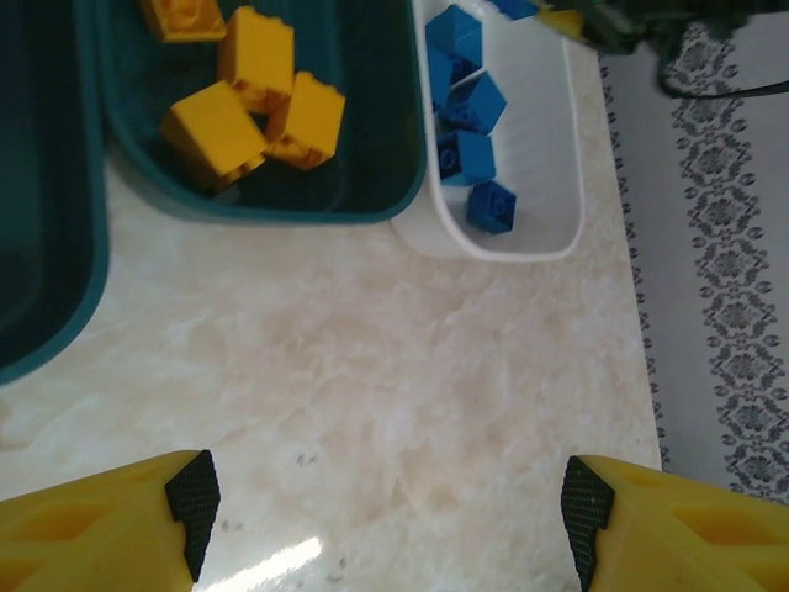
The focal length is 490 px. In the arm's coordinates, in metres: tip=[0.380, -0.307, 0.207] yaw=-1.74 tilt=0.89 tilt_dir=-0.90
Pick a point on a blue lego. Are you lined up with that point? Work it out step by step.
Blue lego: at (491, 204)
Spot straight below the gripper: (146, 414)
Gap right in the image ≈ 0.224 m
Gap up in the image ≈ 0.152 m
Image right, in the arm's axes = (cos(yaw), sin(yaw)) = (cos(-1.74), sin(-1.74)) = (-0.168, -0.986)
Image up, in the arm's axes = (-sin(yaw), cos(yaw)) = (0.986, -0.168)
Move = gap right × image right + gap up × image up = 0.224 × (-0.168, -0.986) + 0.152 × (0.986, -0.168) = (0.112, -0.246) m
Target = tip + move = (0.380, -0.307) + (0.112, -0.246) = (0.492, -0.553) m
Distance to move = √(0.112² + (-0.246)²) = 0.270 m
Lined up (within 0.02 m)? 0.270 ≥ 0.02, so no
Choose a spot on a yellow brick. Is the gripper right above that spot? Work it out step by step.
Yellow brick: at (255, 49)
Spot straight below the gripper: (146, 414)
Gap right in the image ≈ 0.027 m
Gap up in the image ≈ 0.188 m
Image right, in the arm's axes = (cos(yaw), sin(yaw)) = (cos(-1.74), sin(-1.74)) = (-0.168, -0.986)
Image up, in the arm's axes = (-sin(yaw), cos(yaw)) = (0.986, -0.168)
Move = gap right × image right + gap up × image up = 0.027 × (-0.168, -0.986) + 0.188 × (0.986, -0.168) = (0.181, -0.058) m
Target = tip + move = (0.380, -0.307) + (0.181, -0.058) = (0.561, -0.365) m
Distance to move = √(0.181² + (-0.058)²) = 0.190 m
Lined up (within 0.02 m)? 0.190 ≥ 0.02, so no
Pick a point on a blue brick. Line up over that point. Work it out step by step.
Blue brick: at (453, 33)
Spot straight below the gripper: (146, 414)
Gap right in the image ≈ 0.172 m
Gap up in the image ≈ 0.267 m
Image right, in the arm's axes = (cos(yaw), sin(yaw)) = (cos(-1.74), sin(-1.74)) = (-0.168, -0.986)
Image up, in the arm's axes = (-sin(yaw), cos(yaw)) = (0.986, -0.168)
Move = gap right × image right + gap up × image up = 0.172 × (-0.168, -0.986) + 0.267 × (0.986, -0.168) = (0.234, -0.214) m
Target = tip + move = (0.380, -0.307) + (0.234, -0.214) = (0.614, -0.521) m
Distance to move = √(0.234² + (-0.214)²) = 0.317 m
Lined up before moving (within 0.02 m)? 0.317 ≥ 0.02, so no
